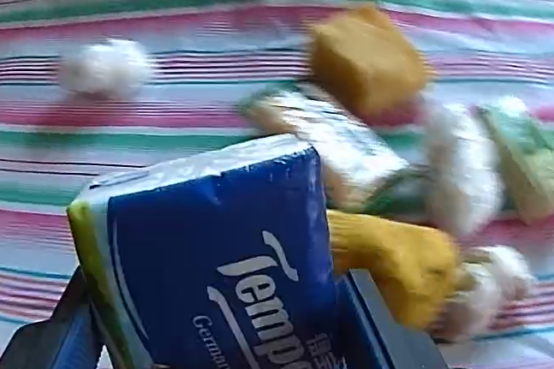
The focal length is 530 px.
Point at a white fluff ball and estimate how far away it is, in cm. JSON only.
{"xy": [105, 65], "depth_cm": 33.8}
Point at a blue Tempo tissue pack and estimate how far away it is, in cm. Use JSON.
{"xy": [217, 228], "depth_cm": 9.9}
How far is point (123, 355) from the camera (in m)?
0.10
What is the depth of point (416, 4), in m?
0.39
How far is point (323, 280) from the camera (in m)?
0.10
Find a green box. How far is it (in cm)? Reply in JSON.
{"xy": [533, 168], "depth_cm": 25.9}
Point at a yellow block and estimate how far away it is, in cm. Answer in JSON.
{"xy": [366, 61], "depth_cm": 32.0}
